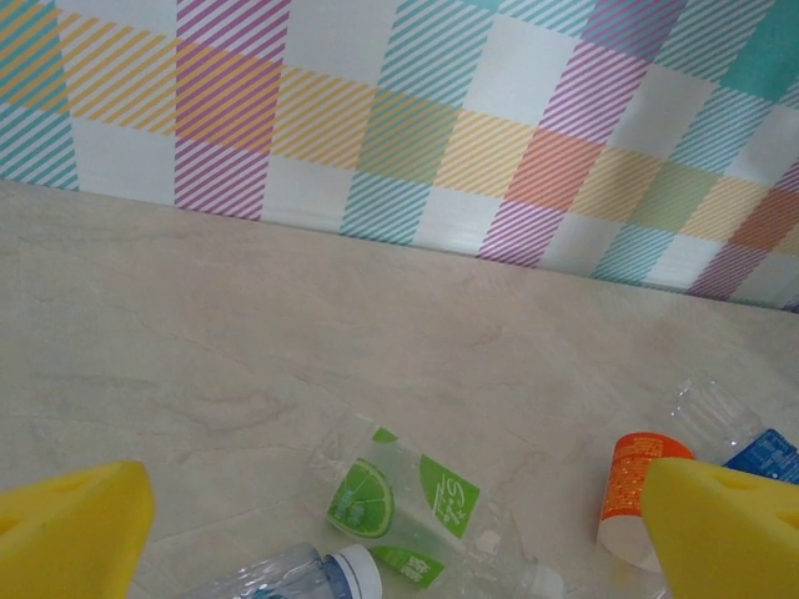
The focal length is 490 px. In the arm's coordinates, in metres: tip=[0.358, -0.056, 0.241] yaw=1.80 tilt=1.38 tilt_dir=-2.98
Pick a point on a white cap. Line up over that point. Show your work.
White cap: pixel (356, 562)
Going straight down, the gripper lands: below the image
Offset right in the image ≈ 0.033 m
Offset up in the image ≈ 0.066 m
Image right, in the arm's axes = (cos(yaw), sin(yaw)) = (cos(1.80), sin(1.80)) = (-0.227, 0.974)
Image up, in the arm's axes = (-sin(yaw), cos(yaw)) = (-0.974, -0.227)
Move = offset right × image right + offset up × image up = 0.033 × (-0.227, 0.974) + 0.066 × (-0.974, -0.227) = (-0.072, 0.017) m
Target = tip + move = (0.358, -0.056) + (-0.072, 0.017) = (0.286, -0.039) m
Distance to move = √((-0.072)² + 0.017²) = 0.074 m
Already lined up (within 0.02 m)? 0.074 ≥ 0.02, so no
